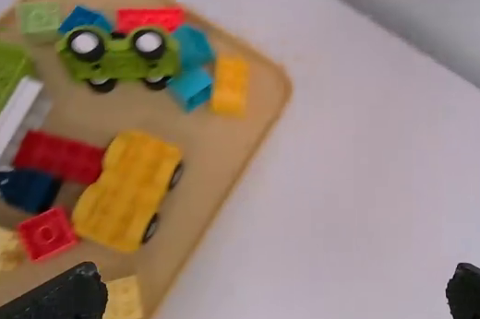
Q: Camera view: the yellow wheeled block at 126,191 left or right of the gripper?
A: left
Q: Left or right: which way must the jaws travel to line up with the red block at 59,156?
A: left
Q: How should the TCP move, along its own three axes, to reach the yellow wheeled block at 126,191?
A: left by 11.8 cm, down by 8.3 cm, forward by 17.7 cm
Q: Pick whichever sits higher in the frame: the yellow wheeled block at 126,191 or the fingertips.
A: the yellow wheeled block at 126,191
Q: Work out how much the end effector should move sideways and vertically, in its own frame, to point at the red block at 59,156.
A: left by 17.2 cm, down by 5.7 cm
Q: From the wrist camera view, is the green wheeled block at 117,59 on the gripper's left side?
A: yes
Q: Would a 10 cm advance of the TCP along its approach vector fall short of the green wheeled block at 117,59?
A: yes
